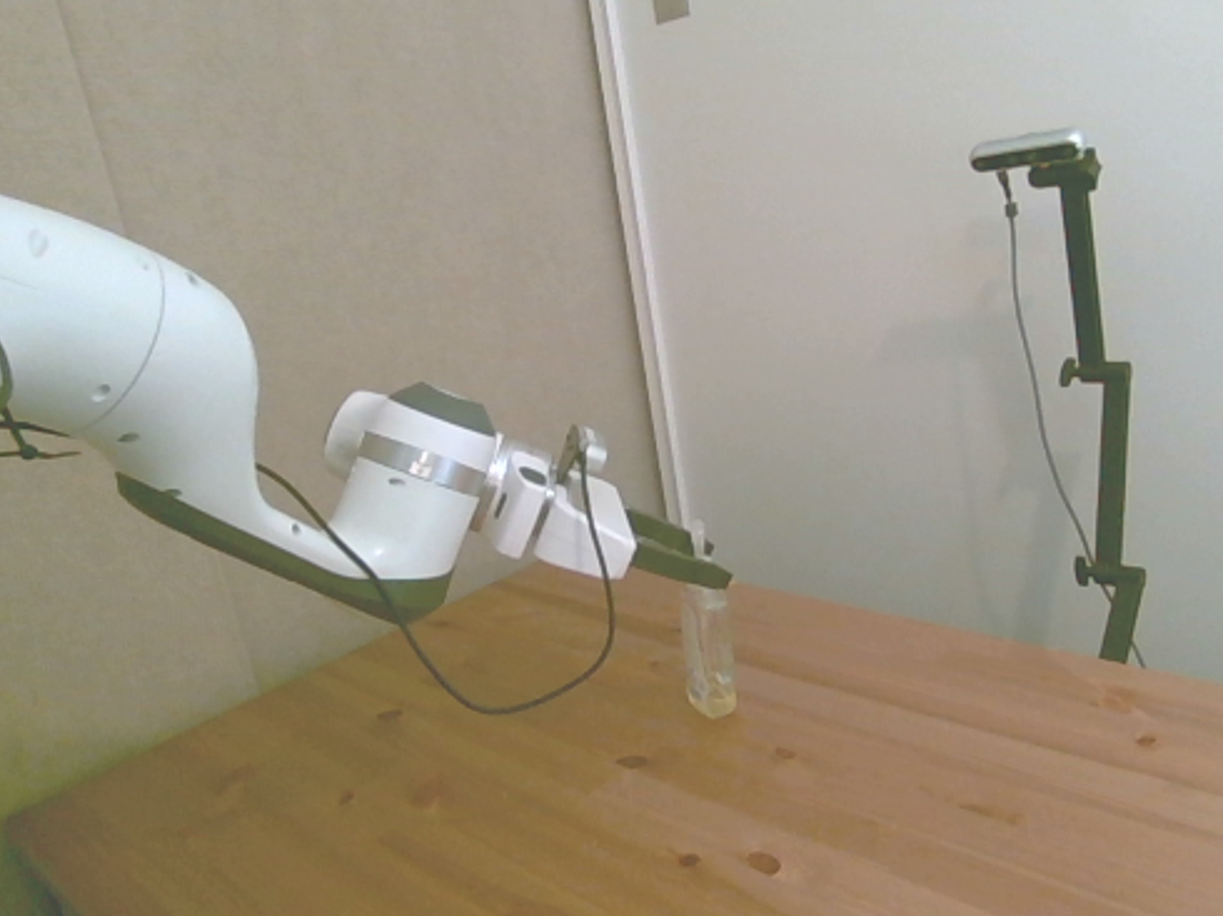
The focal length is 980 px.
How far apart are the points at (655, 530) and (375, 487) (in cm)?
29.6
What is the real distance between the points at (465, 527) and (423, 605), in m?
0.065
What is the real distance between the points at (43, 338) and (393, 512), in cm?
27.2
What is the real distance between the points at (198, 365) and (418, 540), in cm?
22.0
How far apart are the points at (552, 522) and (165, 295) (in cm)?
33.7
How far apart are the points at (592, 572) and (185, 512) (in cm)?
30.5
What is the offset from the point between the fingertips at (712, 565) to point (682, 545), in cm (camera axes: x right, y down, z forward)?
-2.9, -1.5, 3.3
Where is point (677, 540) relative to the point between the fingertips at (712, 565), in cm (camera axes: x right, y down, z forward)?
-3.4, -2.0, 3.1
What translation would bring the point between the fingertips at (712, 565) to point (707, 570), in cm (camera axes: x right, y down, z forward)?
-0.4, -0.2, -5.3
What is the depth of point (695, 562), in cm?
84.8
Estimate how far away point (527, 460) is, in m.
0.827
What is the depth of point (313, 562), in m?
0.657
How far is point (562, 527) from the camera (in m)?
0.779
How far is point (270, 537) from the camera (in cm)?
62.5
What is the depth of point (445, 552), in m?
0.731
